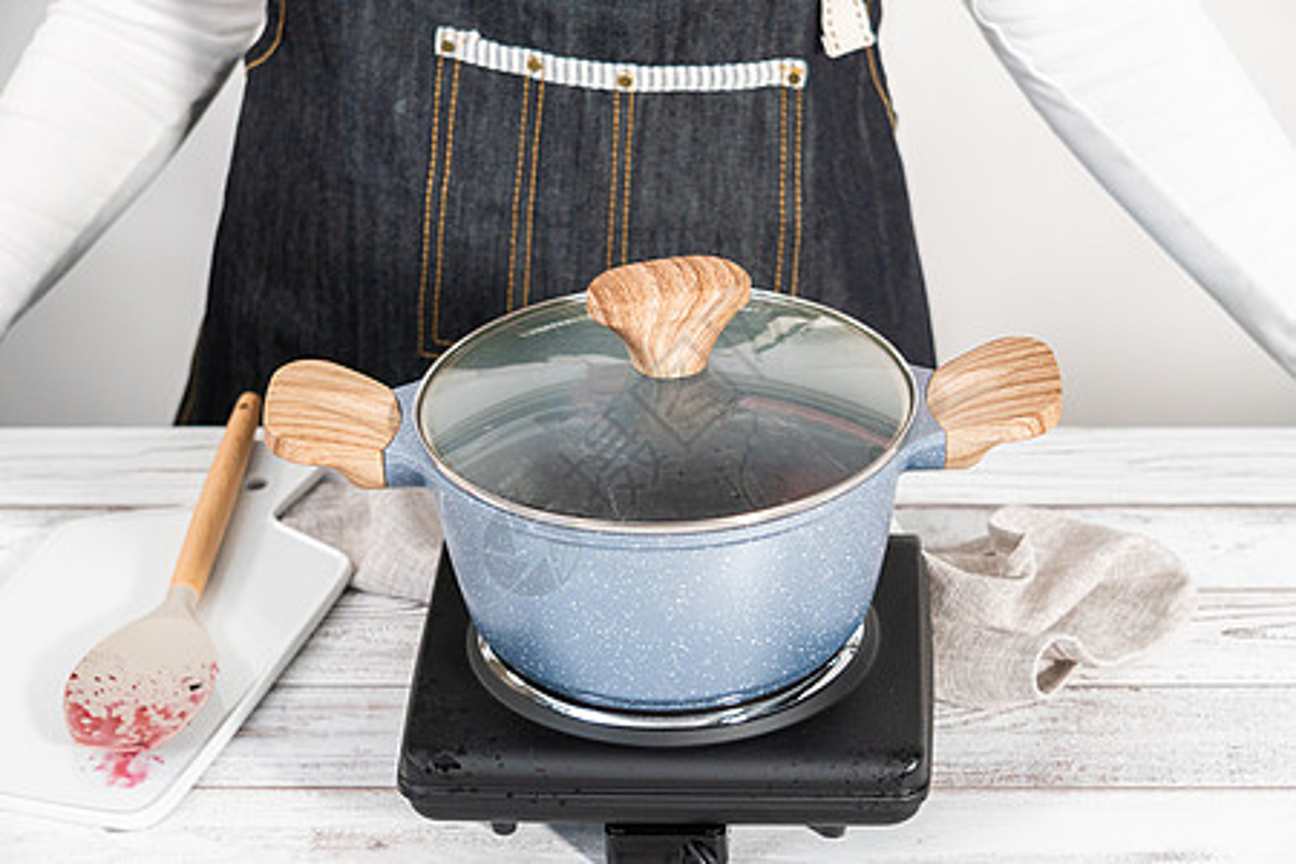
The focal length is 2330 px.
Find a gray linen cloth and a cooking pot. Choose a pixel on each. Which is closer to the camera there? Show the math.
Gray linen cloth: at (977, 588), depth ≈ 128.1 cm
Cooking pot: at (663, 476), depth ≈ 104.5 cm
Comparison: 104.5 < 128.1
Answer: cooking pot
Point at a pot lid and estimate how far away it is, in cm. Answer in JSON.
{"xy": [666, 404], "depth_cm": 108.3}
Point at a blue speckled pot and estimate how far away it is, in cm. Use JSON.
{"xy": [672, 583], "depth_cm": 104.5}
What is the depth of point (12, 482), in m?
1.500
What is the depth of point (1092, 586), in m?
1.302
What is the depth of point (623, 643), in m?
1.075
